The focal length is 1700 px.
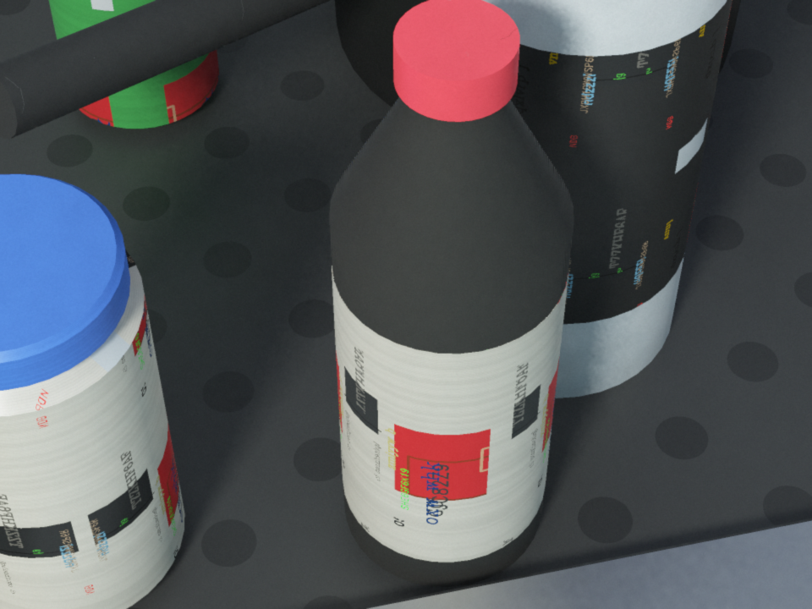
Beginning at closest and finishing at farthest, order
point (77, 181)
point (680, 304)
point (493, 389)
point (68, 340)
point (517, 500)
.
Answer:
point (68, 340) < point (493, 389) < point (517, 500) < point (680, 304) < point (77, 181)

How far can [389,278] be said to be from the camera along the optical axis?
42.9 cm

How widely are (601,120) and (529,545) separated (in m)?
0.144

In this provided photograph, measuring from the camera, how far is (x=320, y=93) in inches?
26.69

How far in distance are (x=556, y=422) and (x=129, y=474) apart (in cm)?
16.0

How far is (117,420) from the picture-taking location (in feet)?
1.506

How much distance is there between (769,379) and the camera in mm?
586

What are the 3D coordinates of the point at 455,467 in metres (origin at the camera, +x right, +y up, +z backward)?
(0.014, -0.046, -0.482)

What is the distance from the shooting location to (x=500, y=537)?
51.9cm

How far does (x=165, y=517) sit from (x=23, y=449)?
77 mm

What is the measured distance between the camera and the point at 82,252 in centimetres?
44.3

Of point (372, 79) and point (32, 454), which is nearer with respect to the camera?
point (32, 454)

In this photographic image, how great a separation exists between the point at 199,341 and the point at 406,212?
0.636ft

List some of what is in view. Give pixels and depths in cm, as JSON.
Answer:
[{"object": "bottle", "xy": [448, 306], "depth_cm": 42.8}]

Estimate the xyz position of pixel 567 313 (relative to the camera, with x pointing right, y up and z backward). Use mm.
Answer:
(52, -3, -545)

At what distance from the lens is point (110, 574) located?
504 mm

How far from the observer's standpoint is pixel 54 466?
0.455 m

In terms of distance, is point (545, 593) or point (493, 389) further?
point (545, 593)
